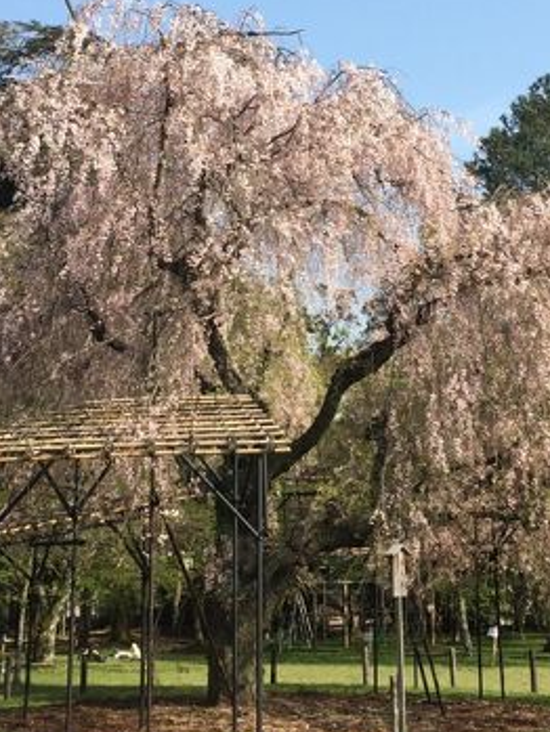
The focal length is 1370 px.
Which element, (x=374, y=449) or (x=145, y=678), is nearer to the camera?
(x=145, y=678)

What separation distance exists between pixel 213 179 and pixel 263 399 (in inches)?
188

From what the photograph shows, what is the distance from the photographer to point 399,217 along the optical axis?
66.0ft

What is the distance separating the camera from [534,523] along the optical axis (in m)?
23.4

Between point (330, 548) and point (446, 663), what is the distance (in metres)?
16.6

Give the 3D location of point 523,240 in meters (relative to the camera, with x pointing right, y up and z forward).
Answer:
(3.70, 1.87, 20.22)

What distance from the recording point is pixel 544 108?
208 ft

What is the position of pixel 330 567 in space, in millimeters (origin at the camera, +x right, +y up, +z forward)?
(1316, -4635, 32817)

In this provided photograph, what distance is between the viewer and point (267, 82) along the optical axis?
19436 mm

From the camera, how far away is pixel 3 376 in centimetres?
2226

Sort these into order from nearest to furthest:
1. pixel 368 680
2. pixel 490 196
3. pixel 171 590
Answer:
pixel 490 196 → pixel 368 680 → pixel 171 590

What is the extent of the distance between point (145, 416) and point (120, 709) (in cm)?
703

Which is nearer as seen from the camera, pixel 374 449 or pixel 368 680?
pixel 374 449

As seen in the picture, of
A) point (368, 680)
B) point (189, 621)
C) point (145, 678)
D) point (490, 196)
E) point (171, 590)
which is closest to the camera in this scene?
point (145, 678)

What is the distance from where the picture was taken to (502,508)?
75.1 feet

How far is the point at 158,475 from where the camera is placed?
67.1ft

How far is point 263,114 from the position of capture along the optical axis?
19.4 metres

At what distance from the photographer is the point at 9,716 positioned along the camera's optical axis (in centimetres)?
2293

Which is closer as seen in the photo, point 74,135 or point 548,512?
point 74,135

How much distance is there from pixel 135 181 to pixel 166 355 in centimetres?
262

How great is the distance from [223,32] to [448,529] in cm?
908

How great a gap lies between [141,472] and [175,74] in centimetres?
624

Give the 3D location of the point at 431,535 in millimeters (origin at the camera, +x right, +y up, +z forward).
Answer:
(2523, -2694, 22472)
